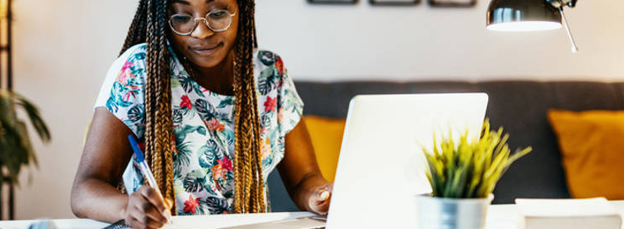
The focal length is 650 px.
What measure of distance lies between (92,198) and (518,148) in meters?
1.85

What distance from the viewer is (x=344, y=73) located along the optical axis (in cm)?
280

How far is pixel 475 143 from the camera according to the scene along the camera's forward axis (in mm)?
839

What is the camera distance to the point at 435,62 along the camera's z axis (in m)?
2.88

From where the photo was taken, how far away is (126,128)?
4.12 feet

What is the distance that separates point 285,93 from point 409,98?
24.2 inches

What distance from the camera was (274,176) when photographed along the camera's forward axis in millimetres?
2347

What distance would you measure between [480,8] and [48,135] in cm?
187

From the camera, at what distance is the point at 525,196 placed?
250 centimetres

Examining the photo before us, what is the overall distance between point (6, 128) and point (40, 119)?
0.12 m

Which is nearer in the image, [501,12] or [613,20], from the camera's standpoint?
[501,12]

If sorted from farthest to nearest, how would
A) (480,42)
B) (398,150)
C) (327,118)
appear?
(480,42), (327,118), (398,150)

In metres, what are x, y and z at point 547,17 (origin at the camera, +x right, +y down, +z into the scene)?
(0.39, -0.16, 1.10)

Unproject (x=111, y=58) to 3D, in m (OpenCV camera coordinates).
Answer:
(-0.81, -0.23, 2.64)

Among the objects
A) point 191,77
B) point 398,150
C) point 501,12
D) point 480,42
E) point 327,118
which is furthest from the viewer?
point 480,42

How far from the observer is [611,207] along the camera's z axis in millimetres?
880

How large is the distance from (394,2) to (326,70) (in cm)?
41

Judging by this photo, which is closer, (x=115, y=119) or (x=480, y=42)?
(x=115, y=119)

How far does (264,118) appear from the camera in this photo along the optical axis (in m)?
1.44

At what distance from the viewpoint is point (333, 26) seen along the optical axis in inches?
109

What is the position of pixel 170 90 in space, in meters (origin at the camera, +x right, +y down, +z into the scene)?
(-0.28, -0.05, 1.31)

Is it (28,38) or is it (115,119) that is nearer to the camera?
(115,119)

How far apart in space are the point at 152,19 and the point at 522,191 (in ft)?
5.66
